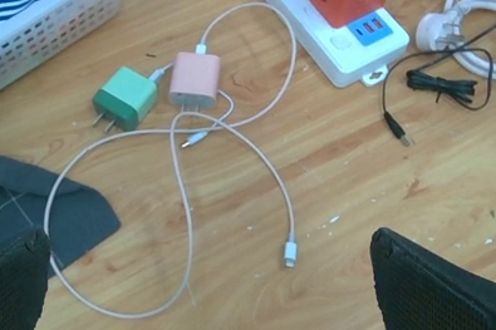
Operator: Suppose the long white power strip and the pink plug located at (197, 67) swapped spots. In the image, which side of the long white power strip would the pink plug located at (197, 67) then be on: right or left?
Robot: right
Operator: To give the green plug located at (123, 101) more sideways clearance from the long white power strip, which way should the green plug located at (123, 101) be slid in the image, right or left?
Robot: left
Operator: The green plug located at (123, 101) lands on which side, left or right, if the image is flipped top-to-bottom?
Robot: left
